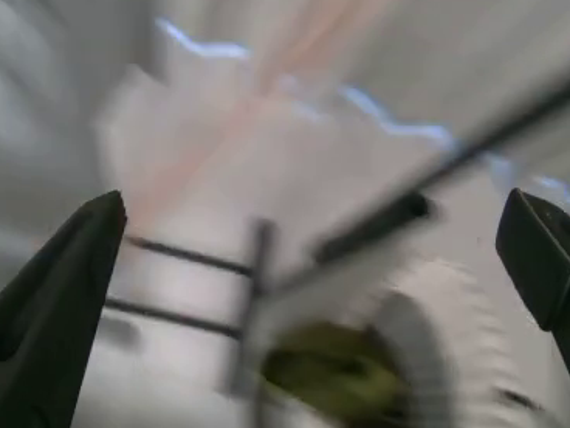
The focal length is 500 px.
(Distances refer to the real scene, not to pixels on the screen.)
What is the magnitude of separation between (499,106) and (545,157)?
227mm

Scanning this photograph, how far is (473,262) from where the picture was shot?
138.5cm

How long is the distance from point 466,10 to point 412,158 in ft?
1.565

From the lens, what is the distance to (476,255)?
54.82 inches

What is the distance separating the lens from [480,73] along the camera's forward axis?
1.159m

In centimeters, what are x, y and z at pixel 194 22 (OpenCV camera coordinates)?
(-22.4, -47.5, 124.2)

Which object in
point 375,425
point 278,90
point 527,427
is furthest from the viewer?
point 278,90

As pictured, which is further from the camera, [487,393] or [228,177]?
[228,177]

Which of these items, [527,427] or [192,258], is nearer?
[527,427]

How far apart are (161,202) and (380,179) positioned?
0.582m

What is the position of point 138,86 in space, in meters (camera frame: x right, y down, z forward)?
(-0.362, -0.317, 1.238)

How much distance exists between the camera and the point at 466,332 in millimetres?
869

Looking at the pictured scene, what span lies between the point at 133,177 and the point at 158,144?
0.102 meters

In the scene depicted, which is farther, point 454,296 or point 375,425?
point 375,425

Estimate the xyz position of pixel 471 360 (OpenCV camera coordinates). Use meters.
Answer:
(0.324, 0.254, 0.872)

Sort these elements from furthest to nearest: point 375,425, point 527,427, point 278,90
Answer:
point 278,90, point 375,425, point 527,427

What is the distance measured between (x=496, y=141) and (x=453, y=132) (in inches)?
43.74

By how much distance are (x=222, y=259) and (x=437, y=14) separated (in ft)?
2.307

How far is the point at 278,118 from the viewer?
1.320 metres

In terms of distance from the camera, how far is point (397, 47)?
1163mm

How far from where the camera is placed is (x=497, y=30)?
1030mm

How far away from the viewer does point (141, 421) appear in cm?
102.8

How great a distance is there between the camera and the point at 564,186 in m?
1.528
